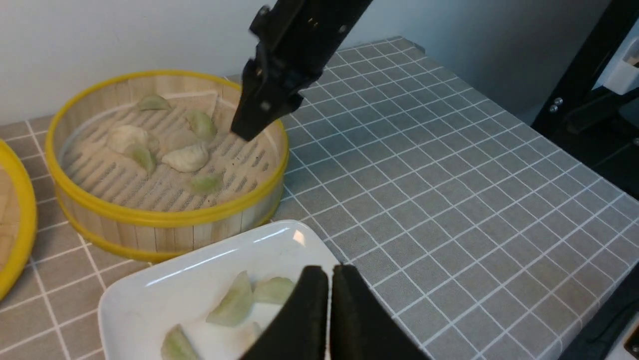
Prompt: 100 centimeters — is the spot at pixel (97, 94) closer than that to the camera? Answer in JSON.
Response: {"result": true}

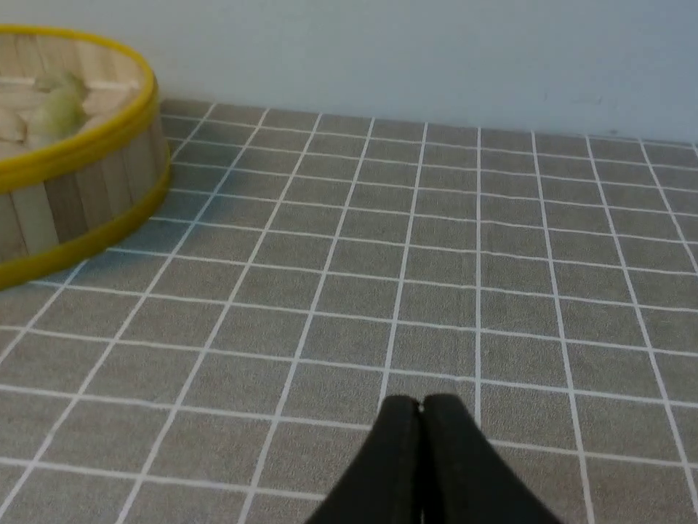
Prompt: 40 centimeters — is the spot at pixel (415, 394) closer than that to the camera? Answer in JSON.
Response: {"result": true}

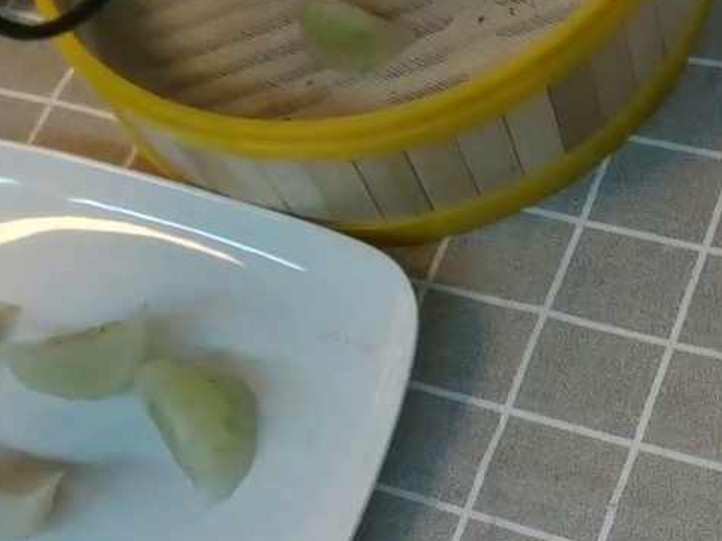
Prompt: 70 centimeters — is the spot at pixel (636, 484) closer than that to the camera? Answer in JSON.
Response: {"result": true}

